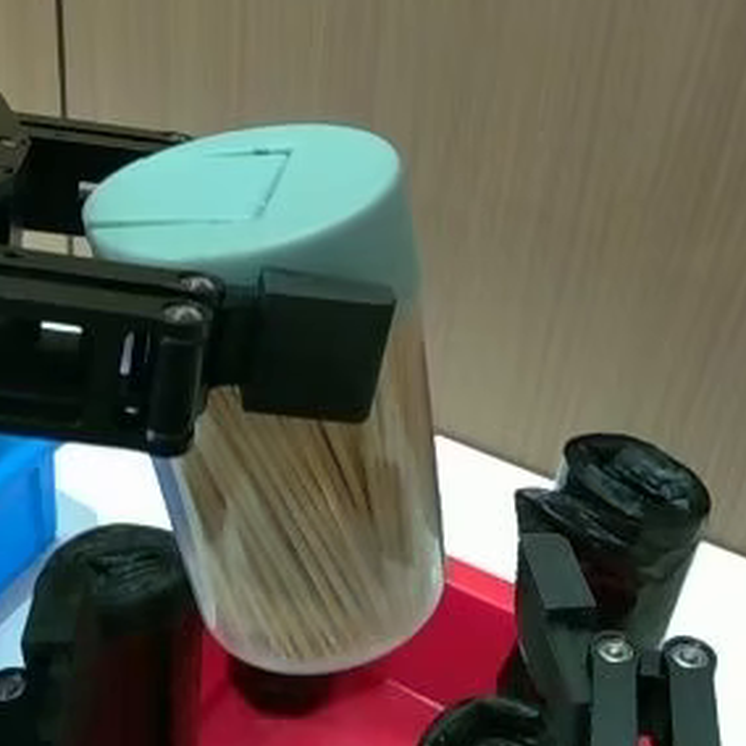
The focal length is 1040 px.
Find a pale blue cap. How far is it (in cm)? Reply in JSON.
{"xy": [229, 206], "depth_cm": 15.1}
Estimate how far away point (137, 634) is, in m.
0.264
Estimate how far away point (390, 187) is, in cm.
15.0
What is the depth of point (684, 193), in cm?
47.2
